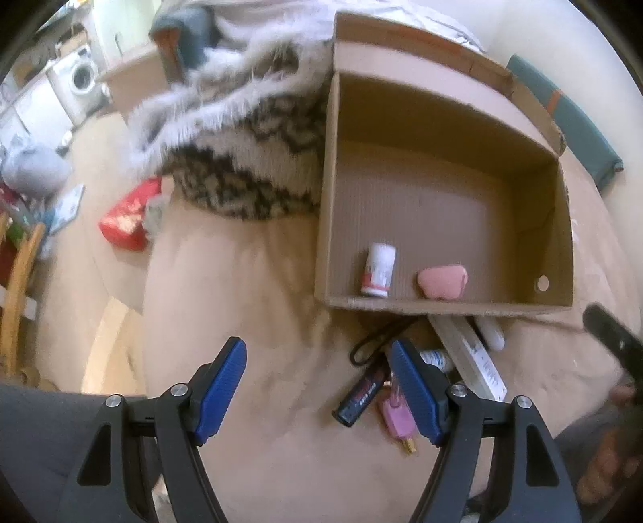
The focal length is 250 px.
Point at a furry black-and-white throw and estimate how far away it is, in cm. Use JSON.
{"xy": [249, 161], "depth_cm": 20.9}
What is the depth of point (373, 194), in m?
0.246
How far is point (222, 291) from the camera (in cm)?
22.1
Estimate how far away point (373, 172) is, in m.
0.247
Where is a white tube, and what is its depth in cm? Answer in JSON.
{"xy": [436, 358], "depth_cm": 19.6}
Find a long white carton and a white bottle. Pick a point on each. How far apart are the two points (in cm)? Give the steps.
Long white carton: pixel (470, 358), depth: about 17.7 cm
White bottle: pixel (378, 270), depth: about 21.8 cm
Difference in the image plane: about 11.1 cm
Depth difference = 21.8 - 17.7 = 4.1 cm
Straight-line distance = sqrt(difference in the image plane^2 + depth difference^2) = sqrt(11.1^2 + 4.1^2) = 11.8 cm
